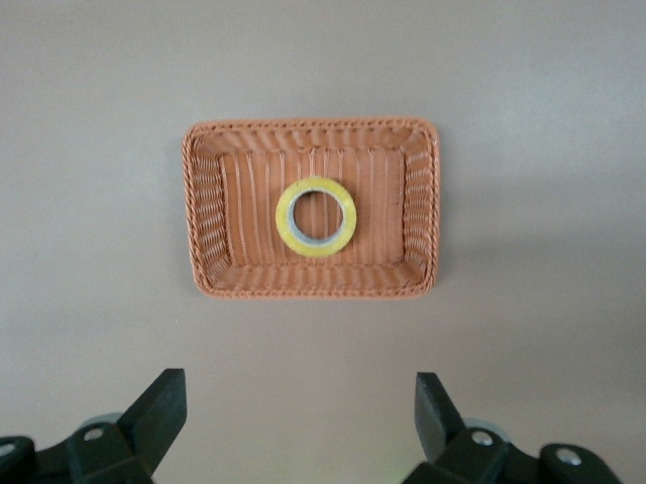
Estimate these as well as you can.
- the surface at (383, 22) observed depth: 540 mm.
- depth reading for the surface at (469, 203): 581 mm.
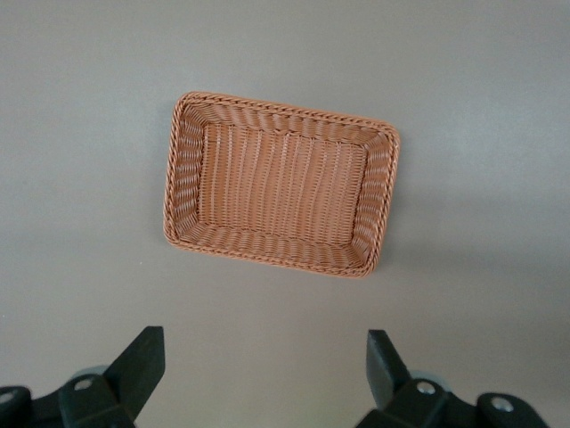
- the surface at (403, 308) observed depth: 610 mm.
- depth reading for the surface at (169, 292): 624 mm.
